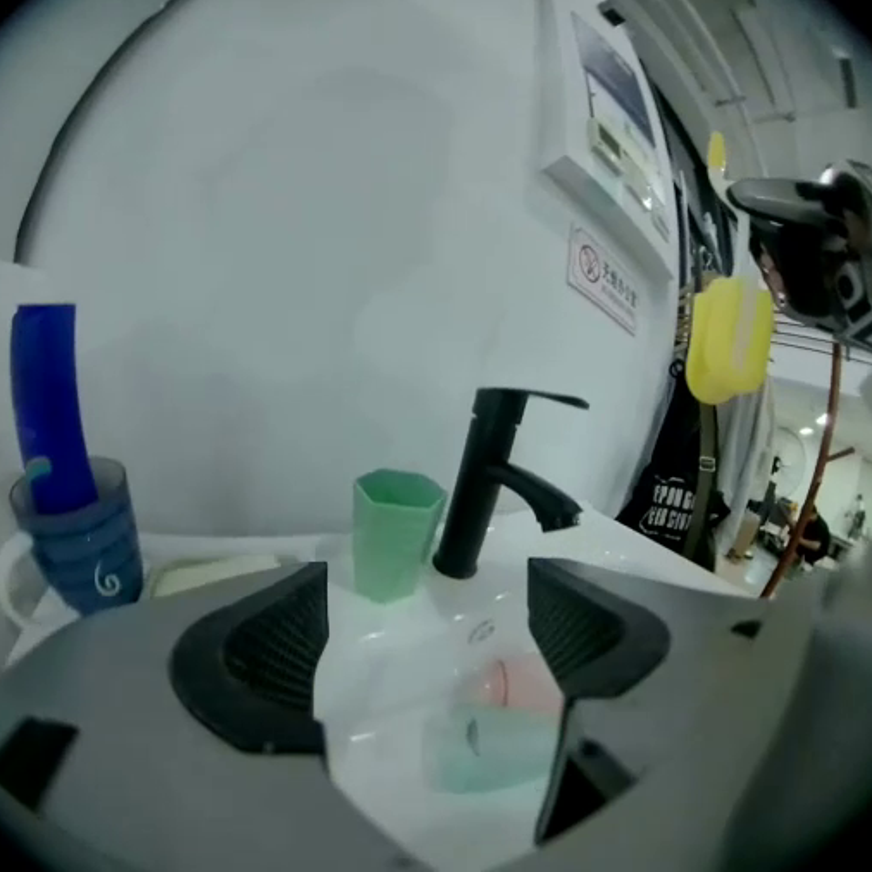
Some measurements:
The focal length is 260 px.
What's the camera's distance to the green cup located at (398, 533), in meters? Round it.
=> 0.17
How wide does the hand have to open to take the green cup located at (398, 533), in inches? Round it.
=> 2
